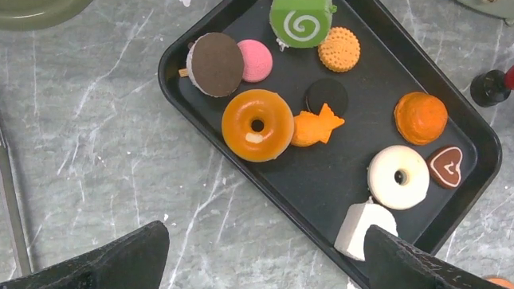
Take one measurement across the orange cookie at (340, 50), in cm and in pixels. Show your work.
Real size ≈ 4.9 cm
Edges: (328, 68), (353, 33)
Size in pixels = √((353 − 328)² + (68 − 33)²) = 43 px
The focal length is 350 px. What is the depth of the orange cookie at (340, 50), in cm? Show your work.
Distance = focal length × real size / size in pixels = 350 × 4.9 / 43 = 39.9 cm
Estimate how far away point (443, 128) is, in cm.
38.6
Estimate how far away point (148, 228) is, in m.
0.13
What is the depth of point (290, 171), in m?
0.37
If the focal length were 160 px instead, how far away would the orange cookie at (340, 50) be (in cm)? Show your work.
Distance = focal length × real size / size in pixels = 160 × 4.9 / 43 = 18.2 cm
